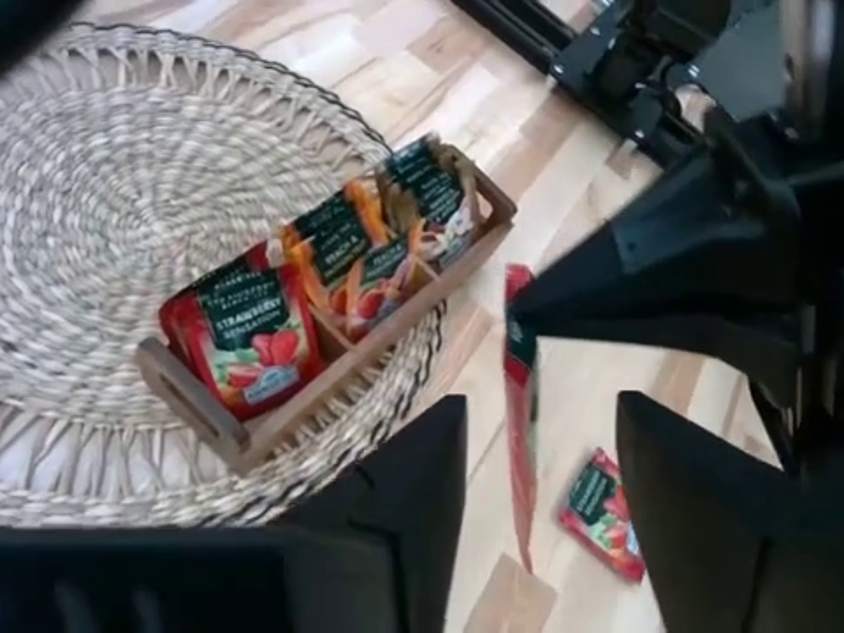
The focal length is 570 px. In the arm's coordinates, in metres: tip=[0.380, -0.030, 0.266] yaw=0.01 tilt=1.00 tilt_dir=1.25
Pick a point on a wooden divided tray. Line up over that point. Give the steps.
Wooden divided tray: at (241, 440)
Where the gripper would land: (297, 593)
Gap right in the picture ≈ -0.047 m
Gap up in the picture ≈ 0.059 m
Picture right, in the arm's axes = (cos(yaw), sin(yaw)) = (cos(0.01), sin(0.01)) = (1.000, 0.010)
Picture up, in the arm's axes = (-sin(yaw), cos(yaw)) = (-0.010, 1.000)
Move = gap right × picture right + gap up × picture up = -0.047 × (1.000, 0.010) + 0.059 × (-0.010, 1.000) = (-0.048, 0.059) m
Target = tip + move = (0.380, -0.030) + (-0.048, 0.059) = (0.332, 0.029) m
Length of the move = √((-0.048)² + 0.059²) = 0.076 m
Lined up before moving (within 0.02 m)? 0.076 ≥ 0.02, so no
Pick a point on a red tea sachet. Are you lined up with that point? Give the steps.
Red tea sachet: at (593, 516)
Where the gripper would land: (297, 593)
Gap right in the picture ≈ 0.190 m
Gap up in the picture ≈ 0.059 m
Picture right, in the arm's axes = (cos(yaw), sin(yaw)) = (cos(0.01), sin(0.01)) = (1.000, 0.010)
Picture up, in the arm's axes = (-sin(yaw), cos(yaw)) = (-0.010, 1.000)
Move = gap right × picture right + gap up × picture up = 0.190 × (1.000, 0.010) + 0.059 × (-0.010, 1.000) = (0.189, 0.061) m
Target = tip + move = (0.380, -0.030) + (0.189, 0.061) = (0.569, 0.031) m
Length of the move = √(0.189² + 0.061²) = 0.199 m
Lined up (within 0.02 m)? 0.199 ≥ 0.02, so no
